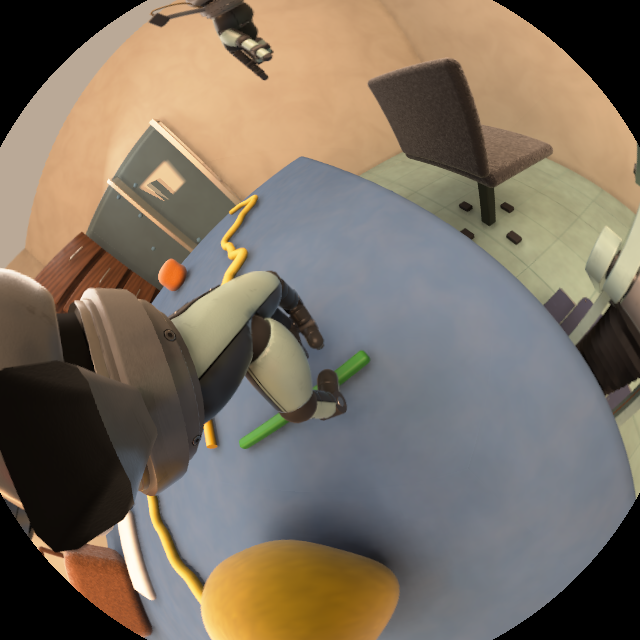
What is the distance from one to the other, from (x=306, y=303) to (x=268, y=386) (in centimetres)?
20.1

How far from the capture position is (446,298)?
182mm

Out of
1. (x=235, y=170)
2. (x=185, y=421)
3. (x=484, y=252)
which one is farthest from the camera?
(x=235, y=170)

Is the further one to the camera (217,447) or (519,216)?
(519,216)

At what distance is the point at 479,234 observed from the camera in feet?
2.99

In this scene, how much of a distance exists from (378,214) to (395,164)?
2.12m

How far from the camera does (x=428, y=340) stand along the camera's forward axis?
0.17m

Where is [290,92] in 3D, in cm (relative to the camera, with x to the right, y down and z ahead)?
(-26.5, -204.7, 119.3)

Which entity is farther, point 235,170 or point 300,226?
point 235,170

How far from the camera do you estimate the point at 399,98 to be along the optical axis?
1.546 ft

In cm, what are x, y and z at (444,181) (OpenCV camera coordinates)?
(95.1, -105.8, 125.1)

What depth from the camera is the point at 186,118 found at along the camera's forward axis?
1.09m

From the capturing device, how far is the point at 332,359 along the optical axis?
0.726 feet

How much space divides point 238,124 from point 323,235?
6.655 ft

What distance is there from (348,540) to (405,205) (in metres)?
0.40

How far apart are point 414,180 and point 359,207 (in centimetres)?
163.1

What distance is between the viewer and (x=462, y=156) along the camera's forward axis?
473mm

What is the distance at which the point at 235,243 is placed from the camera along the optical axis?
0.61m

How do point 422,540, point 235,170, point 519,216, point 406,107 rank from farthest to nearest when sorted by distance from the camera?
point 235,170, point 519,216, point 406,107, point 422,540

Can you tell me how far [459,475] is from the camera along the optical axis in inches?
4.22

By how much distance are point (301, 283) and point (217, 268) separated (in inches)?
15.77

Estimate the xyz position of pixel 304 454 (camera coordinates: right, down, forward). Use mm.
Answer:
(-15, 129, 182)

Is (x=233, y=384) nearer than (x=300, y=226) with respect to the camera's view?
Yes
